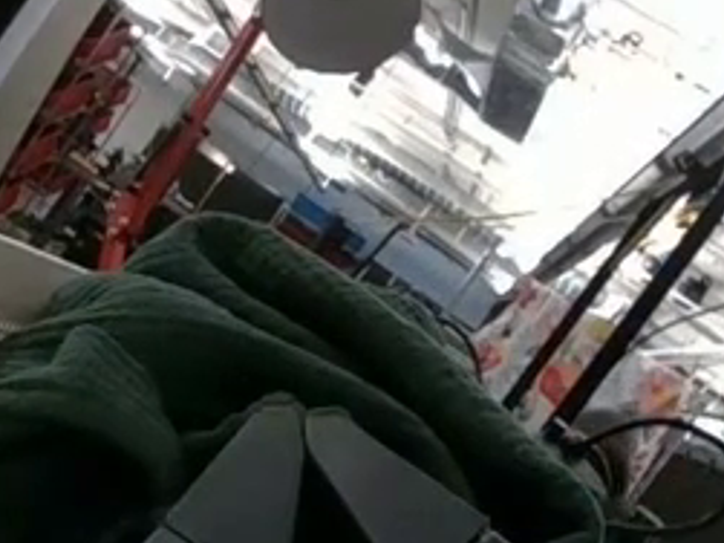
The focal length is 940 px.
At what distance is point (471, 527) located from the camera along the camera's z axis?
7.6 centimetres

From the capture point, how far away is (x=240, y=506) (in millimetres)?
77

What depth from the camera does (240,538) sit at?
0.071 meters

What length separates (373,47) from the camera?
796 millimetres

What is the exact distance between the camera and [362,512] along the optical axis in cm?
7.7

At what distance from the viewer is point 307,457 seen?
89 mm
